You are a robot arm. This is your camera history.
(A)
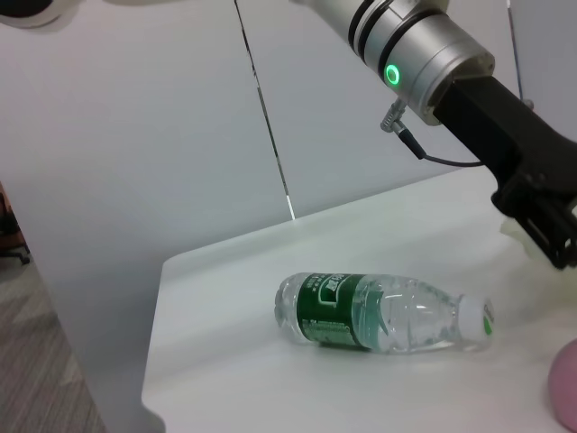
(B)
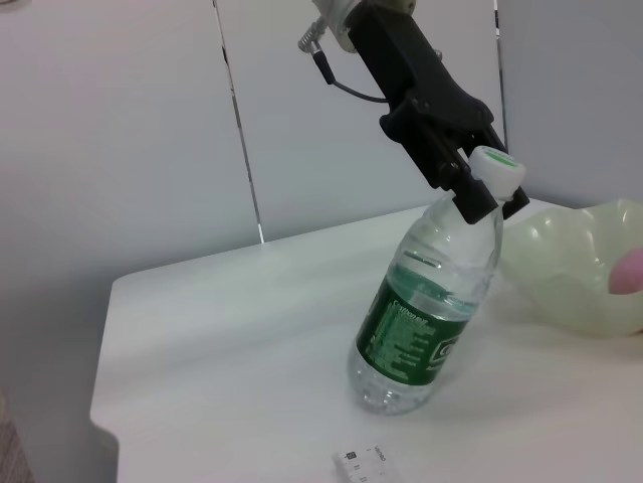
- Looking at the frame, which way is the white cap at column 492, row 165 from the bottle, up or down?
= up
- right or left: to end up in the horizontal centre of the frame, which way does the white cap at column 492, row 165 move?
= left
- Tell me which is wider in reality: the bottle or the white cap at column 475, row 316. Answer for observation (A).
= bottle
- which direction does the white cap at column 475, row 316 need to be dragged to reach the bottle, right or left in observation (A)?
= left
